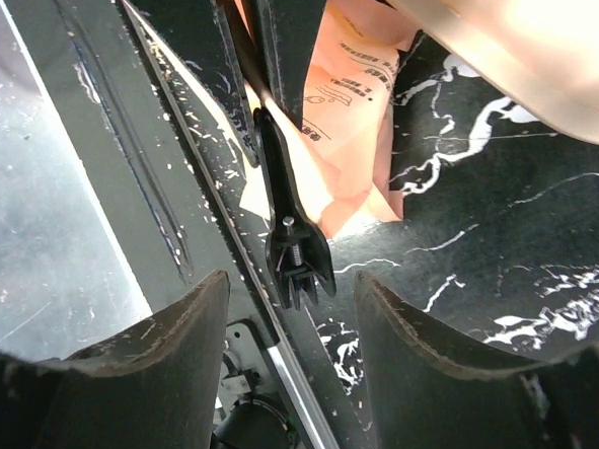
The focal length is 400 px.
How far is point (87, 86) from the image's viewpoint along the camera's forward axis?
37.7 cm

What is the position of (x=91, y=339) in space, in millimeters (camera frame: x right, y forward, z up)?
(-236, 444, -130)

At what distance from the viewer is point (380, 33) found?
201 mm

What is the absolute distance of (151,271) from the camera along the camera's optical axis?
1.272 feet

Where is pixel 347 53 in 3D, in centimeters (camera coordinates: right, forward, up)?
(2.3, 19.6, 8.4)

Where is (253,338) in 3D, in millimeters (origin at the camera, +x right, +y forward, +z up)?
(-40, 349, -100)

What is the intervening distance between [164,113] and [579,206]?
324 millimetres

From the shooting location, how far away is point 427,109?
0.880 feet

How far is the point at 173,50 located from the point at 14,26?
0.426 meters

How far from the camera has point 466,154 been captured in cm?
26.3

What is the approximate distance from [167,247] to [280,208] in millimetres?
258

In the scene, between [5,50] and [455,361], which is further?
[5,50]

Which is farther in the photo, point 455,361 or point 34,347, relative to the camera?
point 34,347

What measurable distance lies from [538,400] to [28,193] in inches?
20.44

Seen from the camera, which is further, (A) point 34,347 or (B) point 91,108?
(A) point 34,347

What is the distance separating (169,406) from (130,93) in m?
0.349

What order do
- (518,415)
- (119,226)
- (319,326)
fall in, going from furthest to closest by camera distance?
(119,226), (319,326), (518,415)

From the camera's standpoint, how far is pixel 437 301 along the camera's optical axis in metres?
0.289

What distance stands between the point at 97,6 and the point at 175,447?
400 mm

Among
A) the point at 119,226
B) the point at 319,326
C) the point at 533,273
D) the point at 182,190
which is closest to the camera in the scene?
the point at 533,273

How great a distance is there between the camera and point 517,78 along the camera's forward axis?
174 mm

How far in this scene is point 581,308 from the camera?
253 millimetres

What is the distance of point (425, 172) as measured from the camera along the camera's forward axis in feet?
0.906
